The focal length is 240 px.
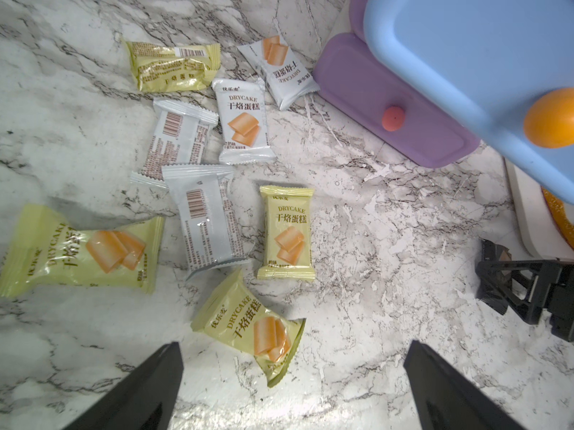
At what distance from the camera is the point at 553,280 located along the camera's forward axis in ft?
0.744

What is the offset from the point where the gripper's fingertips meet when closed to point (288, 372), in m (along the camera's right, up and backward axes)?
(0.000, -0.075, -0.109)

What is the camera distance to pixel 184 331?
185 mm

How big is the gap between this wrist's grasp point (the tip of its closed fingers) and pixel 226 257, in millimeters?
114

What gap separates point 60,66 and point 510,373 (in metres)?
0.554

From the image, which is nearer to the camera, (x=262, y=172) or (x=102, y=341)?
(x=102, y=341)

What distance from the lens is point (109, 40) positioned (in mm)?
219

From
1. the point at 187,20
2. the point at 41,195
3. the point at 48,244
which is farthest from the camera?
the point at 187,20

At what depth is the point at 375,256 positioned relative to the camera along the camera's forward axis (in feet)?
0.859

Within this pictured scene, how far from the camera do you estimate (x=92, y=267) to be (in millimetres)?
155

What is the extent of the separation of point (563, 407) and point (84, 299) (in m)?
0.562

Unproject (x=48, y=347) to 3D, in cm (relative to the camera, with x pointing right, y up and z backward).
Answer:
(-15.5, -8.1, -15.7)

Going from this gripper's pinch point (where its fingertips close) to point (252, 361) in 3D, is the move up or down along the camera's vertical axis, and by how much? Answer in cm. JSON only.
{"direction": "down", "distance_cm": 6.1}

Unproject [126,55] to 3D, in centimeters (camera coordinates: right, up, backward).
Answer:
(-14.4, 13.5, -22.1)

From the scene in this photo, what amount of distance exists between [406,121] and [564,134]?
178mm

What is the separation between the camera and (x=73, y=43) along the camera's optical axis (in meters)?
0.207

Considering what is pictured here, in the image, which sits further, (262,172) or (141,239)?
(262,172)

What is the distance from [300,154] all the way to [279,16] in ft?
0.567

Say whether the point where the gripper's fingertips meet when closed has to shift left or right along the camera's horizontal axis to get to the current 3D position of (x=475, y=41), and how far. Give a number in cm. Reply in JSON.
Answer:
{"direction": "right", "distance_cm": 7.8}

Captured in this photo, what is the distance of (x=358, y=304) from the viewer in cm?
24.1

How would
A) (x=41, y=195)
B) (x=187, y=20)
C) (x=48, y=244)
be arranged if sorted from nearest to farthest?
(x=48, y=244) → (x=41, y=195) → (x=187, y=20)

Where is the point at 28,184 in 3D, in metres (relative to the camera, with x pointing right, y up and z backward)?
(-0.183, 0.020, -0.174)

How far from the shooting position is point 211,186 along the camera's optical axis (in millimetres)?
192

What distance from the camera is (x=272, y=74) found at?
25.1 centimetres

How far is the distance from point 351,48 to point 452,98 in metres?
0.137

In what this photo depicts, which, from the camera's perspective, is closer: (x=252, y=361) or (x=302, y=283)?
(x=252, y=361)

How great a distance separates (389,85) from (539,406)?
415mm
